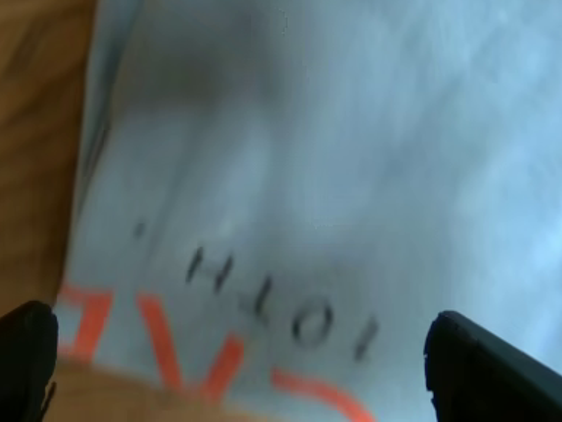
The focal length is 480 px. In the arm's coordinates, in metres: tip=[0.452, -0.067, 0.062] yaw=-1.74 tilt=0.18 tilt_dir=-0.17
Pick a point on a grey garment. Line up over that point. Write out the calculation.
Grey garment: pixel (400, 78)
Spot straight below the gripper: (243, 214)
Offset right in the image ≈ 0.047 m
Offset up in the image ≈ 0.044 m
Image right, in the arm's axes = (cos(yaw), sin(yaw)) = (cos(-1.74), sin(-1.74)) = (-0.168, -0.986)
Image up, in the arm's axes = (-sin(yaw), cos(yaw)) = (0.986, -0.168)
Move = offset right × image right + offset up × image up = 0.047 × (-0.168, -0.986) + 0.044 × (0.986, -0.168) = (0.035, -0.054) m
New position = tip + move = (0.452, -0.067) + (0.035, -0.054) = (0.487, -0.121) m
Length of the move = √(0.035² + (-0.054)²) = 0.064 m
Already lined up (within 0.02 m)? 0.064 ≥ 0.02, so no
